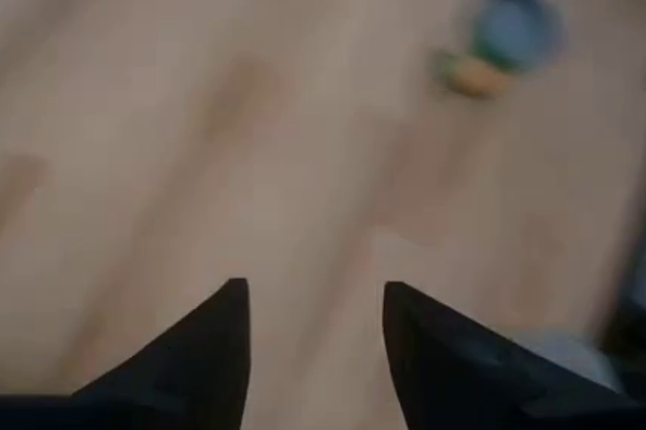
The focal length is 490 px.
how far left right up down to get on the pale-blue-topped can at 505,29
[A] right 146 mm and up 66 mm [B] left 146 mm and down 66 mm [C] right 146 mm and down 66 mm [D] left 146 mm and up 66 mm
A

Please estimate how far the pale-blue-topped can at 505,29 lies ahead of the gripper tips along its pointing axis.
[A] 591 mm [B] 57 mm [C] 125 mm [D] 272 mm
D

